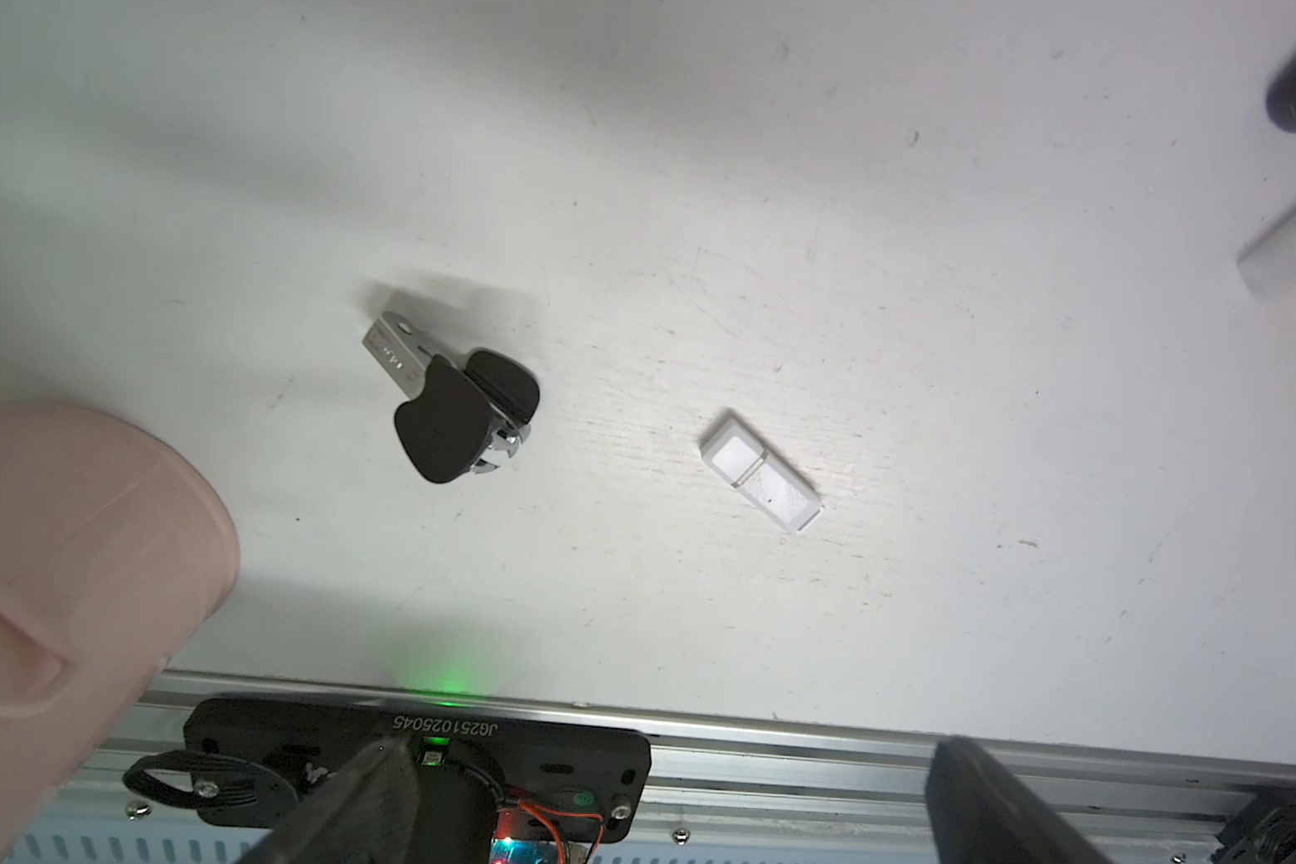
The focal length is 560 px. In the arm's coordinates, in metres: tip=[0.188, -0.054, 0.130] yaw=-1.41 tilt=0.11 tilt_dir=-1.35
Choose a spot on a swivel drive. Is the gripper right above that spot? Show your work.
Swivel drive: pixel (778, 491)
Where the gripper would land: (639, 441)
Gap right in the picture ≈ 0.051 m
Gap up in the picture ≈ -0.018 m
Picture right, in the arm's axes = (cos(yaw), sin(yaw)) = (cos(-1.41), sin(-1.41)) = (0.160, -0.987)
Picture up, in the arm's axes = (-sin(yaw), cos(yaw)) = (0.987, 0.160)
Move = gap right × picture right + gap up × picture up = 0.051 × (0.160, -0.987) + (-0.018) × (0.987, 0.160) = (-0.010, -0.053) m
Target = tip + move = (0.188, -0.054) + (-0.010, -0.053) = (0.178, -0.107) m
Distance to move = √((-0.010)² + (-0.053)²) = 0.054 m
Lined up (within 0.02 m)? 0.054 ≥ 0.02, so no
